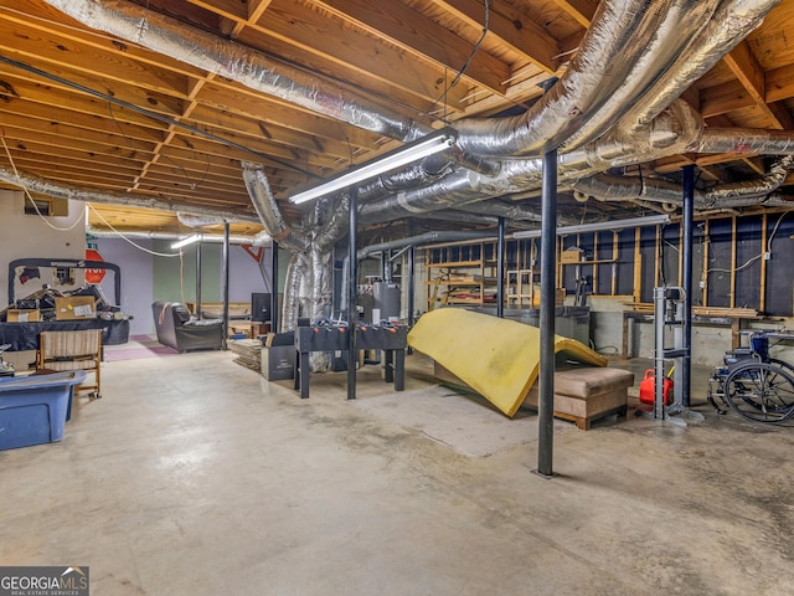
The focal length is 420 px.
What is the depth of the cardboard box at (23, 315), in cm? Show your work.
Opposite edges: (6, 315), (41, 315)
Real size: about 34.9 cm
Size in pixels = 41 - 6 = 35 px
Distance from the camera = focal length * real size / size in pixels = 420 * 34.9 / 35 = 418.8 cm
